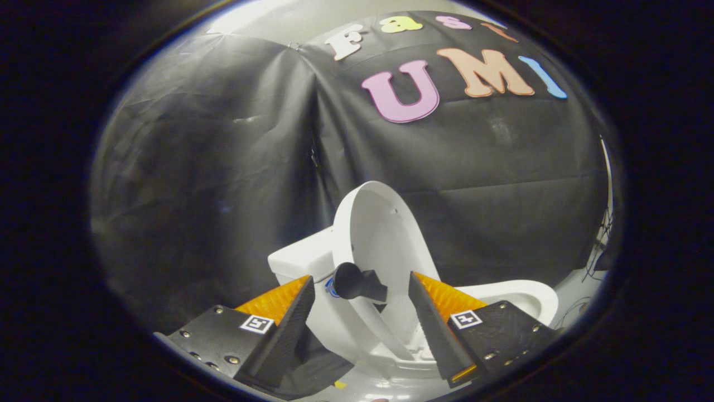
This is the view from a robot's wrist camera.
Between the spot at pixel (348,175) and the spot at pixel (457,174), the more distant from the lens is the spot at pixel (348,175).
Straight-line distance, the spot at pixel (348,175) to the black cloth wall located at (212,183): 611 mm.
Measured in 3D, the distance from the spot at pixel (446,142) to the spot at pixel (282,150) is 701 mm.
